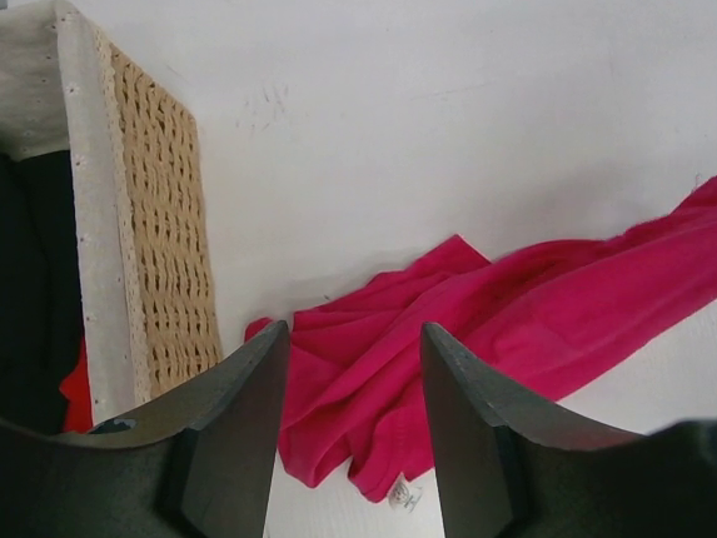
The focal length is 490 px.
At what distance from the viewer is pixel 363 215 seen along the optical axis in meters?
0.46

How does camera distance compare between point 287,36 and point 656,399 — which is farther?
point 287,36

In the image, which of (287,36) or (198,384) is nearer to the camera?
(198,384)

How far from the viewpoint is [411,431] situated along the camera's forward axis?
0.39m

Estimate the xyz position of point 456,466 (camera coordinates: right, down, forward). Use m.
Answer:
(0.019, 0.039, 0.097)

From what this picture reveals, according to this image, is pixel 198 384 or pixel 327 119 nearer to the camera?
pixel 198 384

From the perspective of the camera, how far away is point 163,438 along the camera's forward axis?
0.207 ft

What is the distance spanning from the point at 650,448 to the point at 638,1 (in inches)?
21.56

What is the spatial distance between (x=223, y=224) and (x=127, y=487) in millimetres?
436

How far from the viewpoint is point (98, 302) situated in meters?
0.28

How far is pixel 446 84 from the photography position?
18.23 inches

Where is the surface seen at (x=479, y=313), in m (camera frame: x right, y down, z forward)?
(0.097, 0.036, 0.393)

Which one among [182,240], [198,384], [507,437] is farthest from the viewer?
[182,240]

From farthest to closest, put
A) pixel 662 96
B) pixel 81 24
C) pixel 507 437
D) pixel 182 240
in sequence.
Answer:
pixel 662 96 > pixel 182 240 > pixel 81 24 > pixel 507 437

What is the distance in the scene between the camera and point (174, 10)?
1.639 feet

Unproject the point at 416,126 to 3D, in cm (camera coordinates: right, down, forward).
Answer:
(5.4, -13.3, 46.1)

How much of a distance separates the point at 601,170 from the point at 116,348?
0.41 m

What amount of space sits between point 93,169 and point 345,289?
0.23 m

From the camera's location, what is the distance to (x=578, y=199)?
1.439 ft

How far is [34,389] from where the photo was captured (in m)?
0.38

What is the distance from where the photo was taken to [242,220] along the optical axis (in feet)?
1.53

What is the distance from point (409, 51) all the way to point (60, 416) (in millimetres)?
441

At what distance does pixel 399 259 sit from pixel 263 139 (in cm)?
17.6
